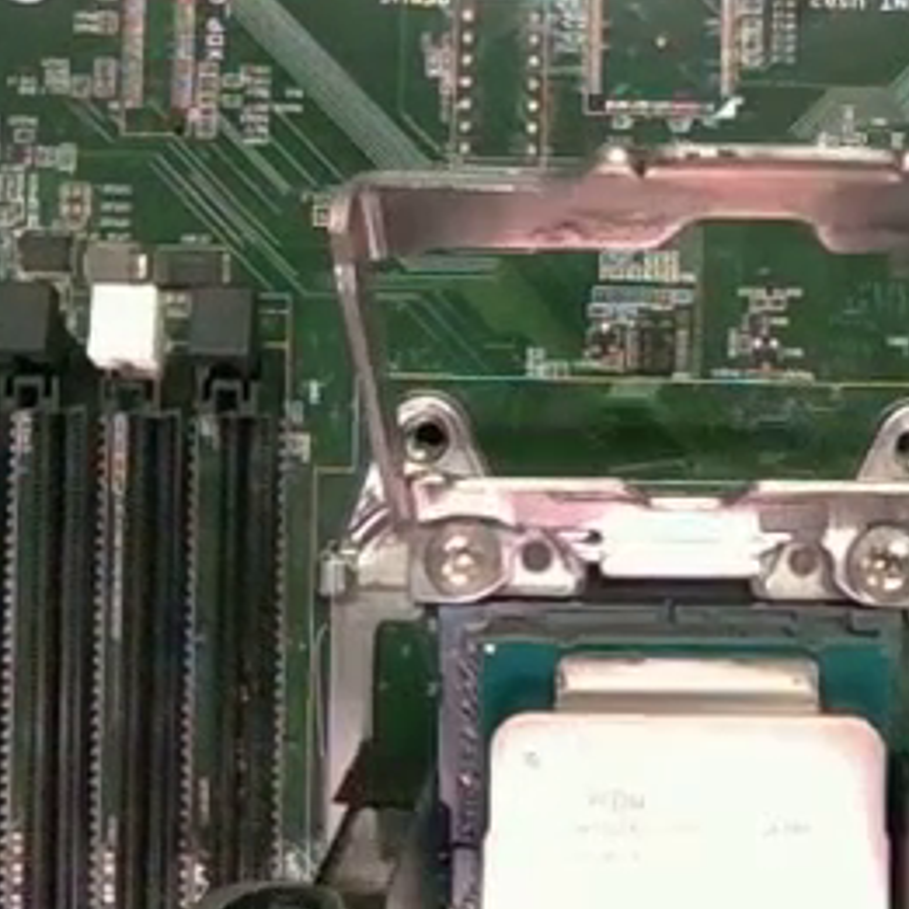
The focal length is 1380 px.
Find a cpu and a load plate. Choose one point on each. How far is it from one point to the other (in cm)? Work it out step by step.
Cpu: at (684, 861), depth ≈ 13.1 cm
Load plate: at (743, 224), depth ≈ 16.0 cm
Gap across the image ≈ 6.3 cm
Depth gap = 16.0 - 13.1 = 2.9 cm
Straight-line distance = √(gap across the image² + depth gap²) = √(6.3² + 2.9²) = 6.9 cm
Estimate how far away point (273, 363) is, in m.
0.16
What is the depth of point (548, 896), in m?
0.13
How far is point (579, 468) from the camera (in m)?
0.16
